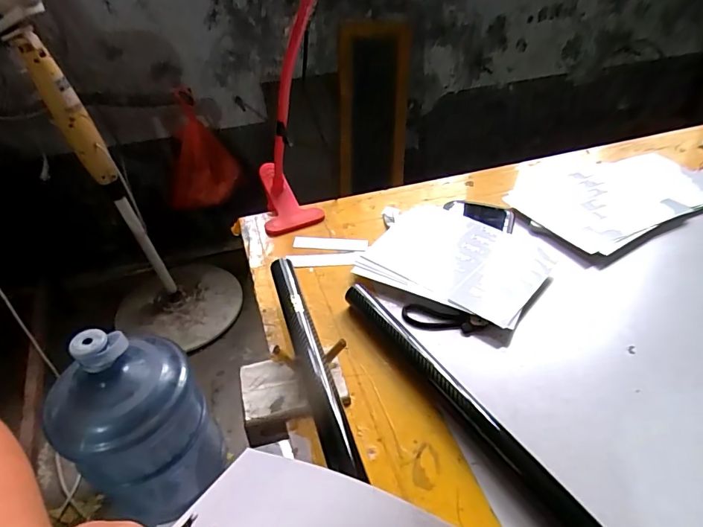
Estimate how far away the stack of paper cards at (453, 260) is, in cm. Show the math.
Opposite edges: (381, 235), (535, 292)
Physical size ≈ 17.4 cm
Size in pixels = √((535 − 381)² + (292 − 235)²) = 164 px
Focal length ≈ 440 px
Depth = focal length × physical size ÷ size in pixels = 440 × 17.4 ÷ 164 = 46.7 cm
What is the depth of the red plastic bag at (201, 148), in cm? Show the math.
Opposite edges: (183, 87), (180, 209)
Physical size ≈ 39.7 cm
Size in pixels = √((183 − 180)² + (209 − 87)²) = 122 px
Depth = focal length × physical size ÷ size in pixels = 440 × 39.7 ÷ 122 = 143.2 cm
